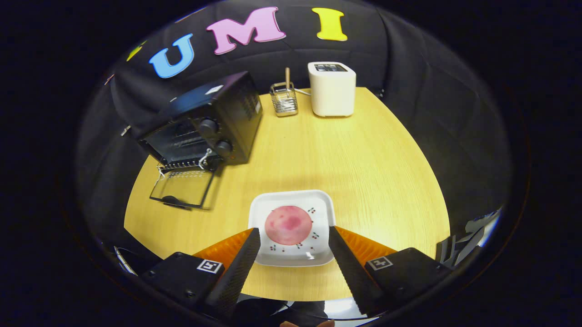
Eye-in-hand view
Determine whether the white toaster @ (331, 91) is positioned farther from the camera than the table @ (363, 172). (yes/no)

yes

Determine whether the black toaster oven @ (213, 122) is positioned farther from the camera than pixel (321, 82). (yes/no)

no

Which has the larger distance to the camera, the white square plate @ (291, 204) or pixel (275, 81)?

pixel (275, 81)

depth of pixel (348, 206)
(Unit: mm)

247

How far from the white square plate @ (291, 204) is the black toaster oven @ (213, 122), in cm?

22.7

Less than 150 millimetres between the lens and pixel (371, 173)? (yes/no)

no

